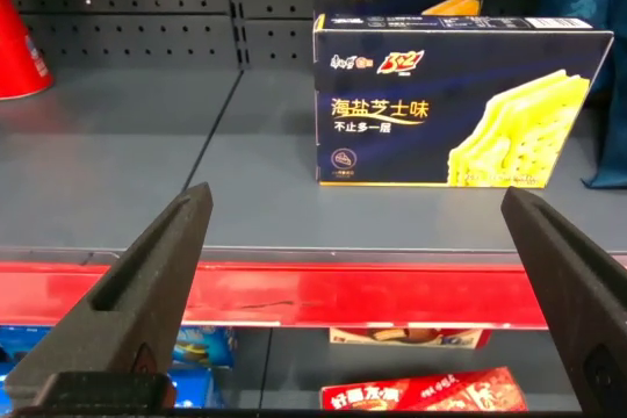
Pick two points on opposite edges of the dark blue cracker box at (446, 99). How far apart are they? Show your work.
True size ≈ 16.3 cm
Edge pixels: (315, 97), (583, 102)
Size in the image = sqrt((583 - 315)^2 + (102 - 97)^2) = 268 px
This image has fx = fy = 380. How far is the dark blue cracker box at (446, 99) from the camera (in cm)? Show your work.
Depth = focal length * true size / size in the image = 380 * 16.3 / 268 = 23.1 cm
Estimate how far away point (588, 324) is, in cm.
8.2
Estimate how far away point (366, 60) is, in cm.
21.6
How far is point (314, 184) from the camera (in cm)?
28.0
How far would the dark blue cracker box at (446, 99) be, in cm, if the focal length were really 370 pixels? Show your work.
Depth = focal length * true size / size in the image = 370 * 16.3 / 268 = 22.5 cm
